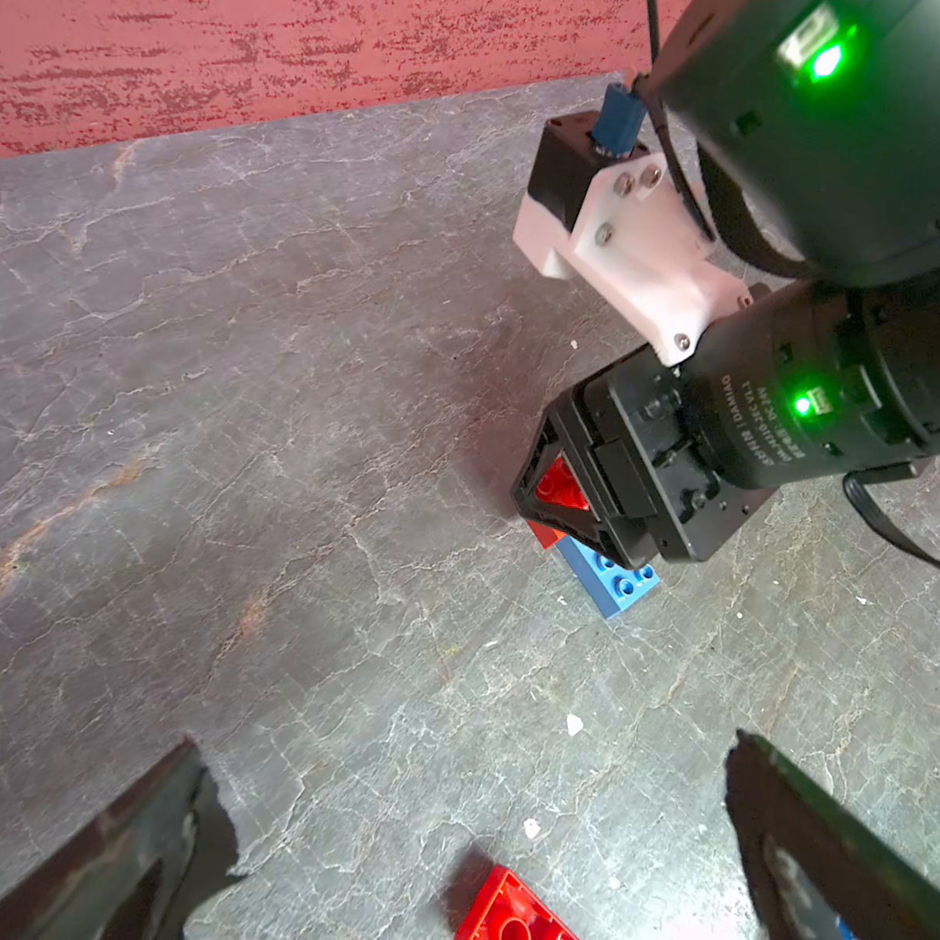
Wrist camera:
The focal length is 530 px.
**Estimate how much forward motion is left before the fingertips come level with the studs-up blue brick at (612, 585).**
Close to 6.6 inches.

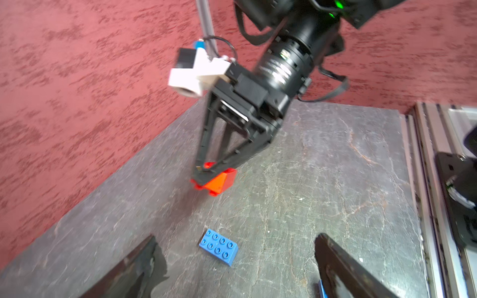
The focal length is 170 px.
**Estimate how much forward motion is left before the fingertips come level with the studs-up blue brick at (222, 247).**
Close to 4.9 inches.

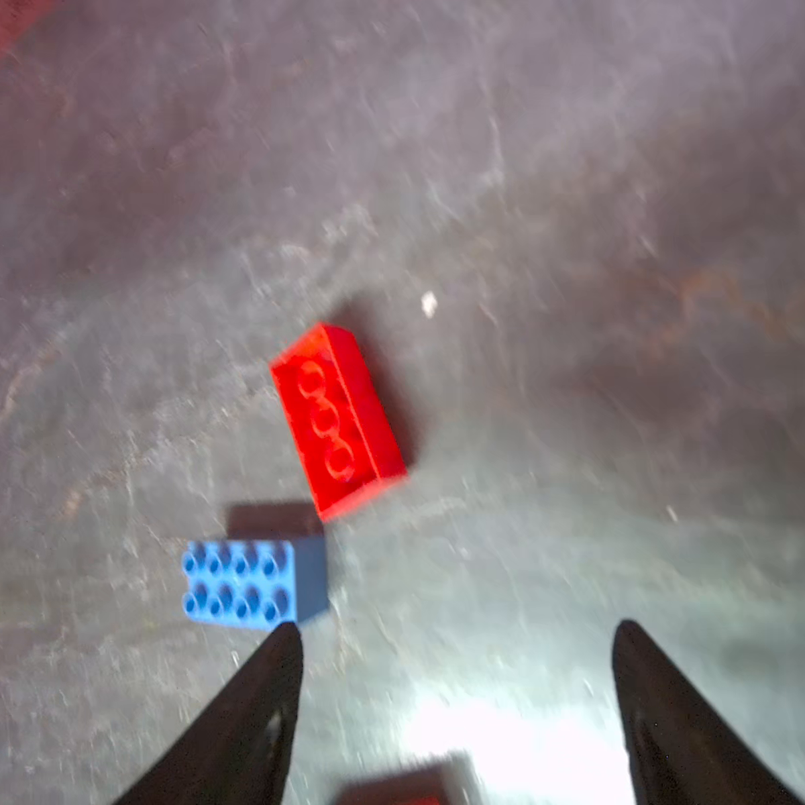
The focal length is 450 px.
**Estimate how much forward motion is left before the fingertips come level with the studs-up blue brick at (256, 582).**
Close to 2.8 inches.

